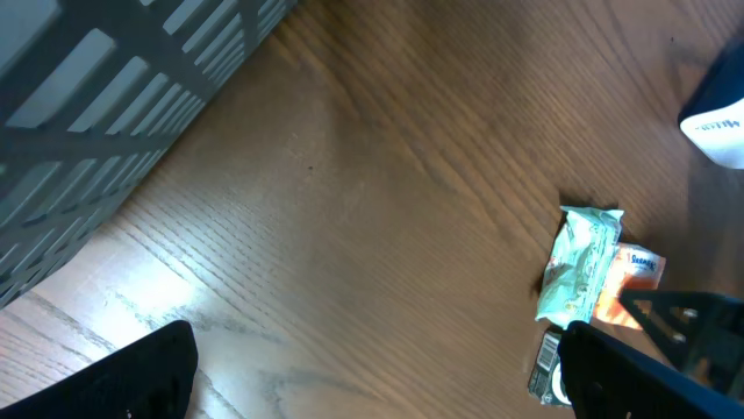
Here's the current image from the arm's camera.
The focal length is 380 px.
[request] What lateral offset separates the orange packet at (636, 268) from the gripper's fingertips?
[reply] Right by 9.6 in
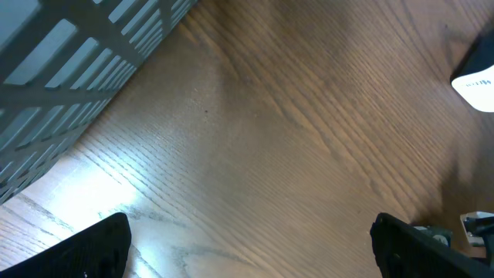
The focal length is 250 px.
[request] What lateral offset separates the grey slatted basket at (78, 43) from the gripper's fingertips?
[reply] Left by 2.9 in
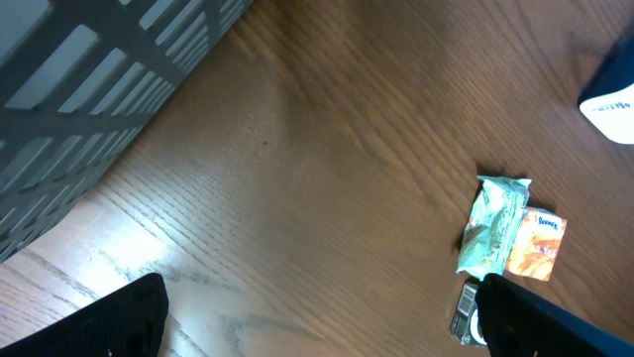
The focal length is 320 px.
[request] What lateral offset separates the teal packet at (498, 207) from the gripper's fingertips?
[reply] Right by 7.3 in
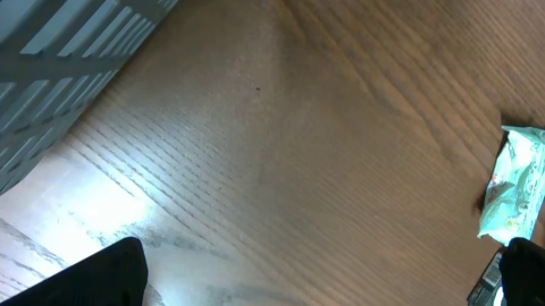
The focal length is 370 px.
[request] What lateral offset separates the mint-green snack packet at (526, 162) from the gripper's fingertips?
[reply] Right by 7.4 in
